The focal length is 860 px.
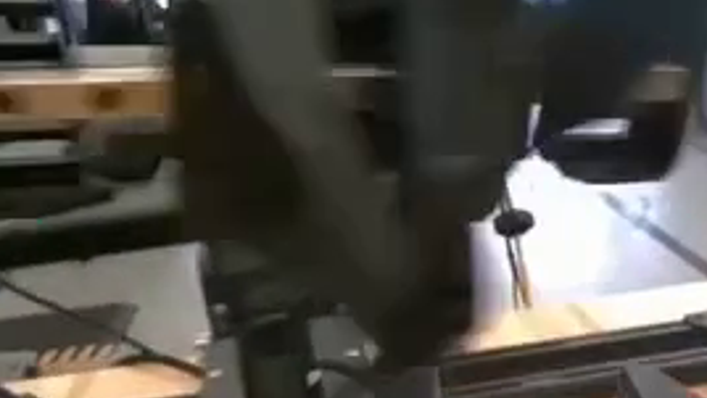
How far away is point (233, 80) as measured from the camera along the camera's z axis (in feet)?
0.553

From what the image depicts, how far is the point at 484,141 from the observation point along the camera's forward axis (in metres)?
0.145

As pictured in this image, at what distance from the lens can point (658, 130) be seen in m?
0.219

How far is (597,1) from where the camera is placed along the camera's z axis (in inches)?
7.84

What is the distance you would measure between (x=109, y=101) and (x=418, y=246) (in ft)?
0.299

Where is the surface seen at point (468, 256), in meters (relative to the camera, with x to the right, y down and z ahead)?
(0.018, 0.009, 0.134)

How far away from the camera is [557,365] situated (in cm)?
63.4

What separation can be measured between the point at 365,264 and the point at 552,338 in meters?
0.551

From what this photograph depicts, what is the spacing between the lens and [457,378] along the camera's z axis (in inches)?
24.79

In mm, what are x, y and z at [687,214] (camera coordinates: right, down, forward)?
(1446, 67, 3559)

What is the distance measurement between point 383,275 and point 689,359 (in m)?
0.533

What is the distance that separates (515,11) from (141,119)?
8.6cm

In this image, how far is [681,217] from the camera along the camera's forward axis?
11.581 ft

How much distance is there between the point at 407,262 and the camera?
134 mm

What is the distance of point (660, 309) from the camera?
710 millimetres

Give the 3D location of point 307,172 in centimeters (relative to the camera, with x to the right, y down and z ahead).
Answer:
(-0.8, -0.4, 15.6)
